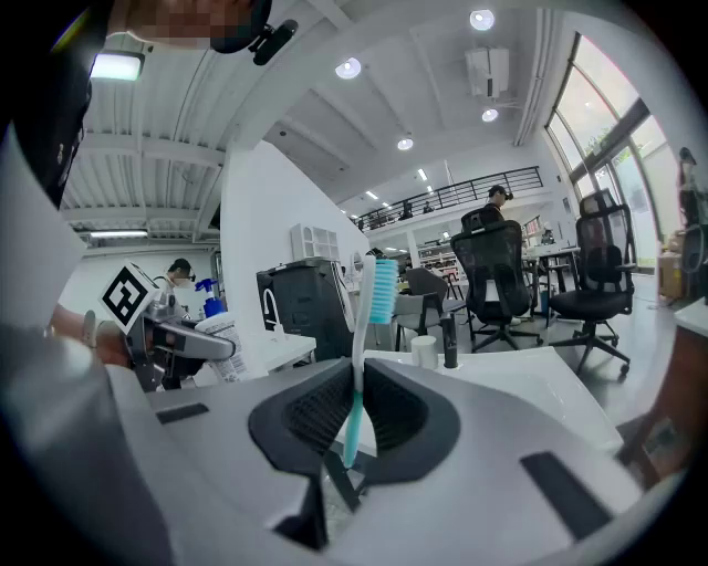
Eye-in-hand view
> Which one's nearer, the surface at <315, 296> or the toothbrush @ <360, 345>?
The nearer to the camera, of the surface at <315, 296> and the toothbrush @ <360, 345>, is the toothbrush @ <360, 345>.
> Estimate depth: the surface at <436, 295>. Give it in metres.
The camera sees the surface at <436, 295> at a depth of 1.030 m.
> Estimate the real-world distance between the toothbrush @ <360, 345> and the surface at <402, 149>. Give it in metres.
The Euclidean distance from the toothbrush @ <360, 345> to the surface at <402, 149> measures 6.712 m.
